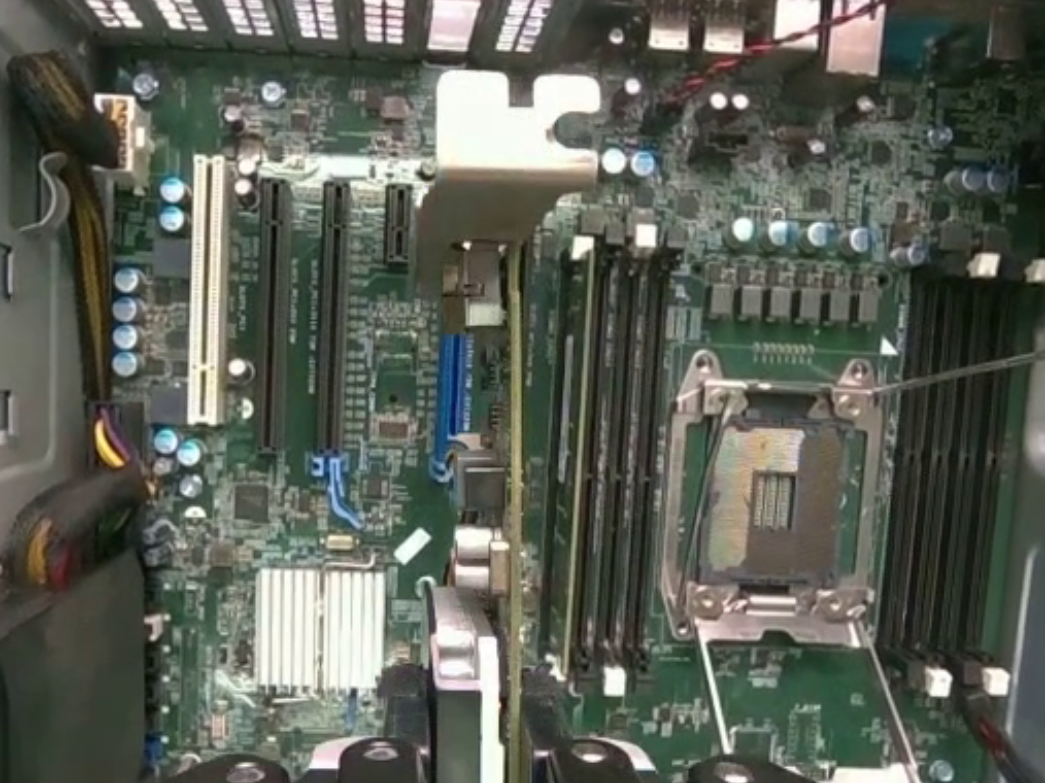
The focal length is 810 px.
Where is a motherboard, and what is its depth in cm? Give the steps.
Pixel: (780, 237)
Edge pixels: (120, 383), (1016, 452)
Apparent span = √((1016 − 120)² + (452 − 383)²) = 899 px
True span ≈ 31.8 cm
Distance = focal length × true span / apparent span = 810 × 31.8 / 899 = 28.7 cm
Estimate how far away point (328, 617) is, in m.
0.279
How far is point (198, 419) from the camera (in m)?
0.263
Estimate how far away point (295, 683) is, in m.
0.280
